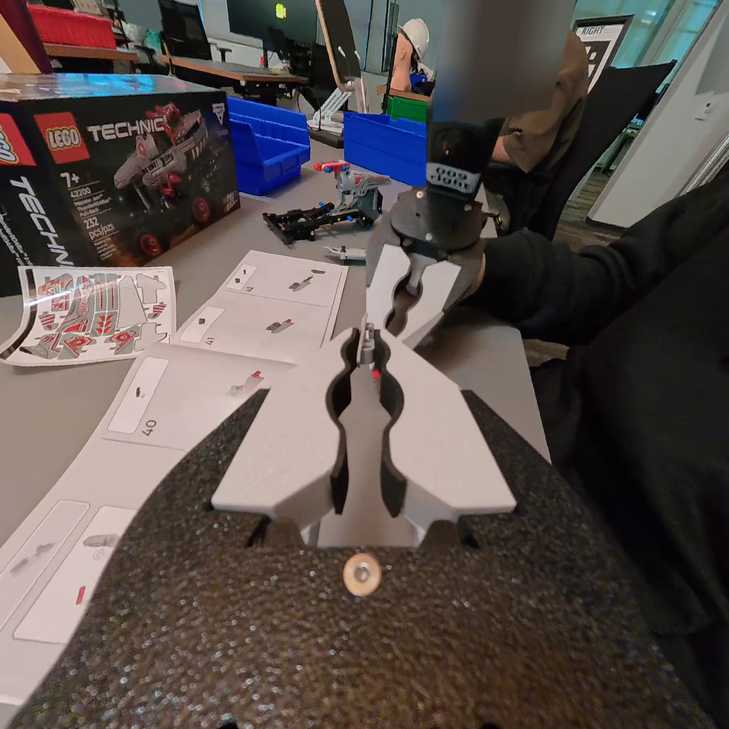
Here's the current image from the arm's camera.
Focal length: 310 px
**How much distance separates the camera from the Lego box seen at 118,169?
Options: 172 mm | 65 mm | 106 mm | 280 mm**
280 mm

**How much distance separates the camera from the grey Lego beam seen at 367,344?
Options: 138 mm | 296 mm**
138 mm

**How much distance separates the camera from the partly built model seen at 328,208?
Options: 448 mm | 897 mm**
448 mm

**How much distance separates the camera from the open instruction booklet seen at 252,311?
Options: 302 mm | 144 mm**
302 mm

**How much distance separates the camera from the sticker sheet seen at 87,315?
Options: 123 mm | 266 mm**
266 mm

**How much distance separates the camera from the spot at 133,202?
Options: 813 mm | 302 mm | 495 mm**
302 mm

**Hey, which is nearer the camera, the spot at 645,232 or the spot at 707,492?
Options: the spot at 707,492 | the spot at 645,232**
the spot at 707,492

